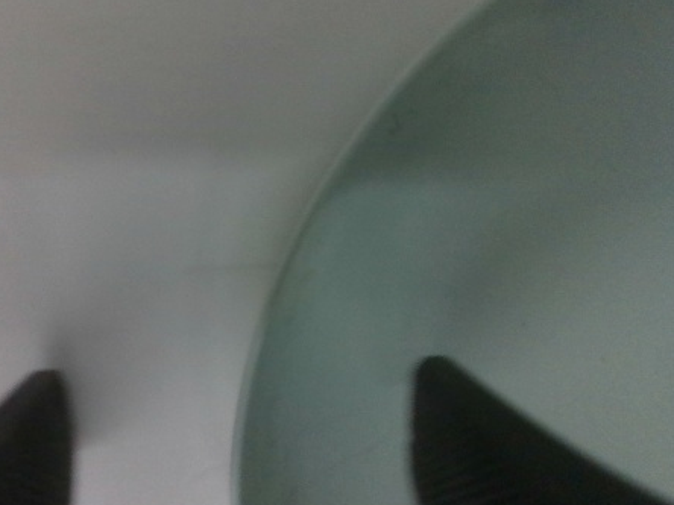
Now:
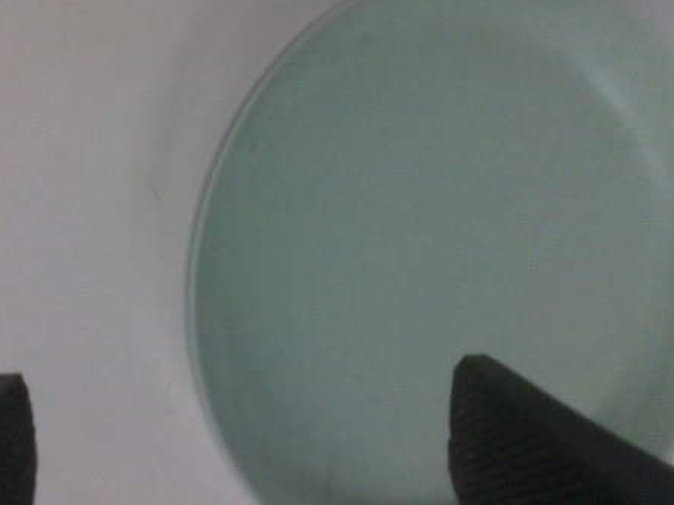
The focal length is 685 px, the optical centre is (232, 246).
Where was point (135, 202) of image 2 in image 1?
out of view
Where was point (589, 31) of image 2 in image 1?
out of view
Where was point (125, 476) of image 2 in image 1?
out of view
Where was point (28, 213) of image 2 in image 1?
out of view
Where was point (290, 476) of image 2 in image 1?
out of view
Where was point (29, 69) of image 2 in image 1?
out of view
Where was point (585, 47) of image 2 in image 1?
out of view
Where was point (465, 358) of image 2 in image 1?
on the gripper
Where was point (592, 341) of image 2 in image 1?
out of view
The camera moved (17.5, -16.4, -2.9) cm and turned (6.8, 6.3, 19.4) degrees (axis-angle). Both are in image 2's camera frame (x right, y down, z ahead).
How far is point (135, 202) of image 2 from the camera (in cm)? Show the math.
Match in image 1: out of view, so can't triangulate
Depth ≈ 19.9 cm
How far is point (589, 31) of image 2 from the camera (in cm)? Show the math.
Match in image 1: out of view, so can't triangulate
Depth ≈ 24.2 cm
